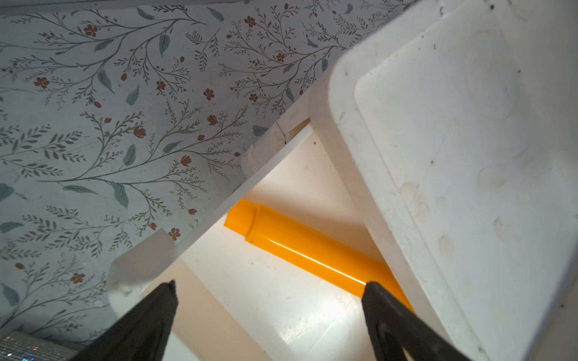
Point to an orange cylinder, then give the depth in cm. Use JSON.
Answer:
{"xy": [306, 250], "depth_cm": 16.2}

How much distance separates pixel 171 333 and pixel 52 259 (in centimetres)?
27.2

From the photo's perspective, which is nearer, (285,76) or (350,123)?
(350,123)

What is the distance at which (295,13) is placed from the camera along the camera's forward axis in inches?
14.41

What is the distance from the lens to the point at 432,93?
0.124 meters

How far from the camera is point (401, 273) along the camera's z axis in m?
0.120

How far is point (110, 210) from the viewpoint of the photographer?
28.4cm

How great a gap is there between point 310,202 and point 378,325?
102mm

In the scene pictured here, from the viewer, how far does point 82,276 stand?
0.271m

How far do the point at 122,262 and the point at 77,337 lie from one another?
283mm

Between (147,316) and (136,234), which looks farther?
(136,234)

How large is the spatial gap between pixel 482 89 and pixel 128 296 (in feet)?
0.789

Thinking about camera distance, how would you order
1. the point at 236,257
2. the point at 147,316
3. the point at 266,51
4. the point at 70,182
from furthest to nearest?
1. the point at 266,51
2. the point at 70,182
3. the point at 236,257
4. the point at 147,316

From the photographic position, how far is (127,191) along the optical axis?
29.1cm

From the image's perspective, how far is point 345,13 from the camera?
394 millimetres

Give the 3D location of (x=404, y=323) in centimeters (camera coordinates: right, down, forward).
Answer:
(4.4, 4.5, 6.8)

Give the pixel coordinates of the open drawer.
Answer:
(247, 187)

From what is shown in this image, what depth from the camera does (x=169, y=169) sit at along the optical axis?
12.08 inches

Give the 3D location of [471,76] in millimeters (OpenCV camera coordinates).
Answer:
(127, -62, 130)
